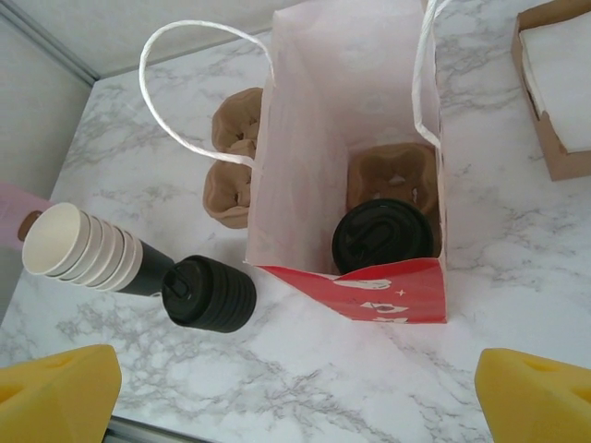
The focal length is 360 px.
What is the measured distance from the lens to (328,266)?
1.213 ft

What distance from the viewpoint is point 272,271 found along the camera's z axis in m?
0.218

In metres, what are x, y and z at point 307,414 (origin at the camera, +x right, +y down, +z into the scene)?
(0.015, 0.221, 0.420)

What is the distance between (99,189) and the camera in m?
0.736

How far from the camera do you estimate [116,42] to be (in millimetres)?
830

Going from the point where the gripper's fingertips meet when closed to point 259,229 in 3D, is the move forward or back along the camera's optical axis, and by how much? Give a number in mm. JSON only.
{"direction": "forward", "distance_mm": 143}

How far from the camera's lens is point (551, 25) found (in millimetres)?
446

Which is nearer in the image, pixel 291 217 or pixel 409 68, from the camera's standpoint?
pixel 291 217

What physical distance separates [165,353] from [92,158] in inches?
19.36

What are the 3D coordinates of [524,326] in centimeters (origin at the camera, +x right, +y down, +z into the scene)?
(23.5, 10.4, 36.9)

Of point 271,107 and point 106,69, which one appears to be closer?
point 271,107

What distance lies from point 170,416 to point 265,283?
0.219 meters

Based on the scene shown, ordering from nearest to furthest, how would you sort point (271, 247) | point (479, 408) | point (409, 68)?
point (271, 247), point (409, 68), point (479, 408)

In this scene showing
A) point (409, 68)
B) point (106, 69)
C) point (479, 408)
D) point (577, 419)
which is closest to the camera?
point (577, 419)

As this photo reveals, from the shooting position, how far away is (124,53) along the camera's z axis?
86.2cm

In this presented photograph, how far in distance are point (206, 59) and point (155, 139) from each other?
0.201 m

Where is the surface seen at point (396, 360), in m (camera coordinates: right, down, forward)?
(0.113, 0.152, 0.404)

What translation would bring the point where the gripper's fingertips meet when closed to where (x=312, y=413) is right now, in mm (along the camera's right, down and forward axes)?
(19, 183, 325)

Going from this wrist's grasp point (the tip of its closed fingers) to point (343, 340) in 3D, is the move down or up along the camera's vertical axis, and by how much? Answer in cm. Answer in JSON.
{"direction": "down", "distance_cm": 10.3}

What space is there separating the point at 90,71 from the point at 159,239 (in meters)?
0.600

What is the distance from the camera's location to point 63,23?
79.9cm

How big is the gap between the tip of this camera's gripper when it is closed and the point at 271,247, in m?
0.160

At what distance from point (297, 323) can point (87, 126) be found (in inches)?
28.20

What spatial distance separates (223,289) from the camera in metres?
0.440

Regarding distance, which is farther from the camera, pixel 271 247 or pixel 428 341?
pixel 428 341

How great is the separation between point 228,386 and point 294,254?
0.276 meters

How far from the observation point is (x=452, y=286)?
41.0cm
